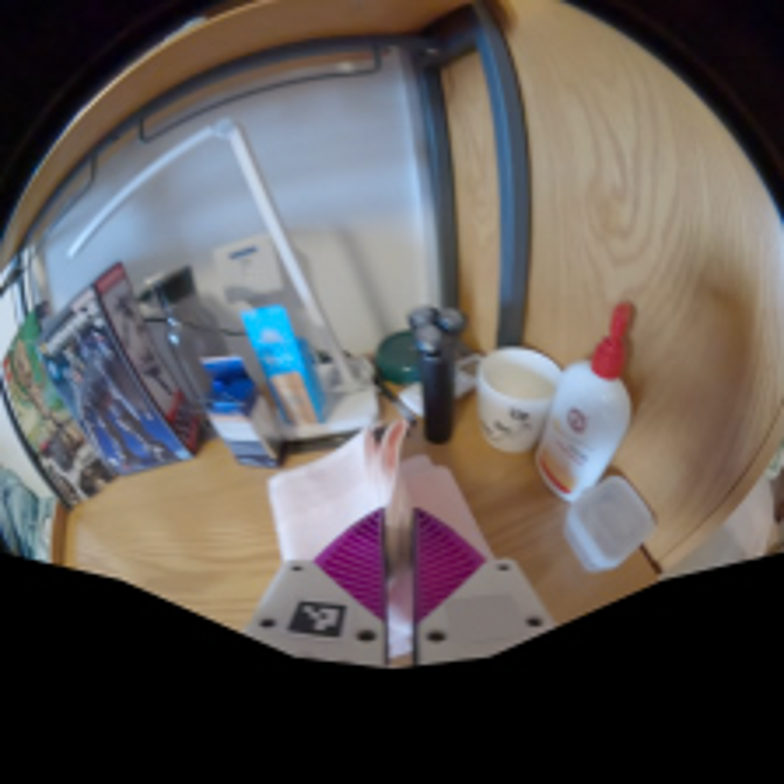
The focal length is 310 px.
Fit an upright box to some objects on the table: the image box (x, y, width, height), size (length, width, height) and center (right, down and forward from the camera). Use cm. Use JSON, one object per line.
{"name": "white bottle with red pump", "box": [536, 304, 98, 196], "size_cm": [6.3, 4.7, 17.6], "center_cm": [16.9, 4.0, 23.6]}

